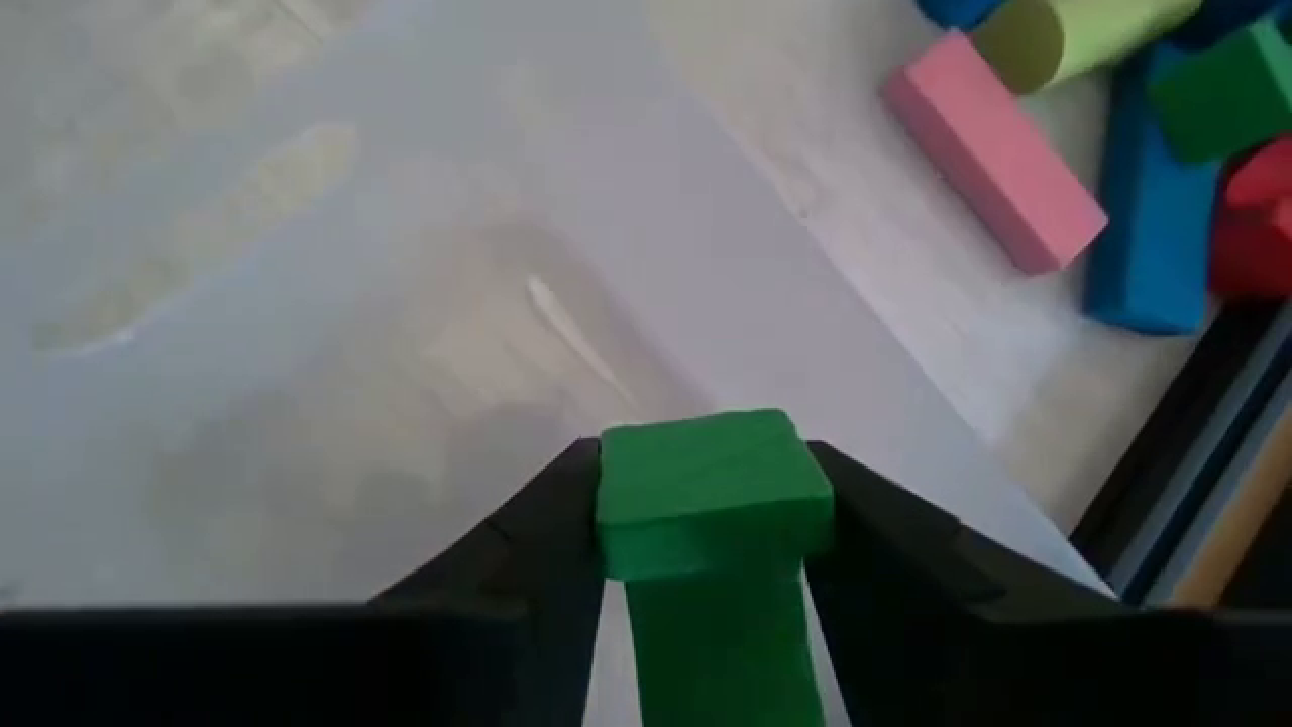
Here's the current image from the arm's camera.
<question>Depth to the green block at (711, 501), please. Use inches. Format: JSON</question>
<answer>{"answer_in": 3.2}</answer>
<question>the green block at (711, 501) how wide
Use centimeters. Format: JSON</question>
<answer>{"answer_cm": 2.9}</answer>
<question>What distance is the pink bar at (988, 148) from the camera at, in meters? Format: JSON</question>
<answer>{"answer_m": 0.192}</answer>
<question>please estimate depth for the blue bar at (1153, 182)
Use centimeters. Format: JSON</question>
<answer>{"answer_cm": 20.3}</answer>
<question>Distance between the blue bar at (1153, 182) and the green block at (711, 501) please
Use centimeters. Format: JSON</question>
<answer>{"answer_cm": 20.7}</answer>
